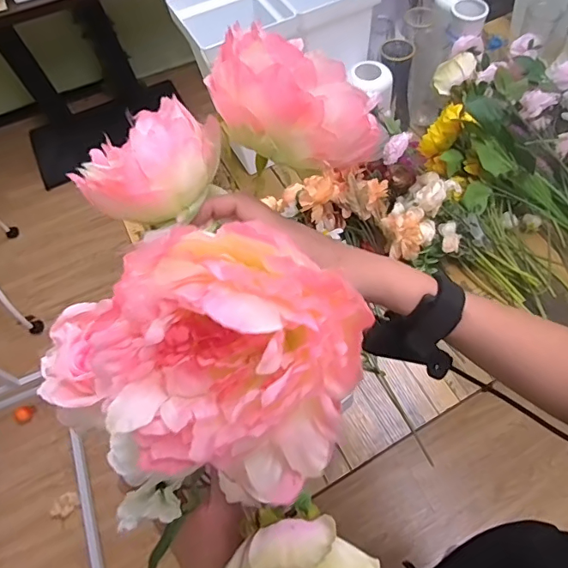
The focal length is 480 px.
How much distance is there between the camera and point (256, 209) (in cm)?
35.3

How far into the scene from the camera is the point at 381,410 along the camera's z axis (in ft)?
2.54

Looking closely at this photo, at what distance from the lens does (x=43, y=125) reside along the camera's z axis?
2.14m

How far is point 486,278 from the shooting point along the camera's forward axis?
0.85 metres

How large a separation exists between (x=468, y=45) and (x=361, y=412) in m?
0.76

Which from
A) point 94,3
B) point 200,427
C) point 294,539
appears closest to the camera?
point 200,427

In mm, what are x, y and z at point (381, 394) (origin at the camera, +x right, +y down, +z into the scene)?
(165, 182, 787)

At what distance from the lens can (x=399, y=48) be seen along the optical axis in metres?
1.00

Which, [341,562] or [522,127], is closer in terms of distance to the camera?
[341,562]

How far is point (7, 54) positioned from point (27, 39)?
0.11 metres

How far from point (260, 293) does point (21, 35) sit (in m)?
2.14

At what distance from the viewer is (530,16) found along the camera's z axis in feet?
3.16

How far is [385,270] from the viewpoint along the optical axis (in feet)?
1.19

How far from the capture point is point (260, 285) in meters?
0.21

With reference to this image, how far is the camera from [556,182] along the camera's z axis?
0.88m

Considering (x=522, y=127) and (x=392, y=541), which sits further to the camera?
(x=392, y=541)

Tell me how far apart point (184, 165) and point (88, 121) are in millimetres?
2179

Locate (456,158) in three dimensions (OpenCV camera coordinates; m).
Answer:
(0.306, -0.221, 0.799)

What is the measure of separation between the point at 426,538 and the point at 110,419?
1406mm

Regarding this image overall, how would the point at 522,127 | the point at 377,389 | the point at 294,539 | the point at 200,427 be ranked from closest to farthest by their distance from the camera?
the point at 200,427 < the point at 294,539 < the point at 377,389 < the point at 522,127

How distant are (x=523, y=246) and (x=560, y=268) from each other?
7.8 centimetres

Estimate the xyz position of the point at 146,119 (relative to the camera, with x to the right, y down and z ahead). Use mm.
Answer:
(-85, -105, 311)

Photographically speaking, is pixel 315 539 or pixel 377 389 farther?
pixel 377 389
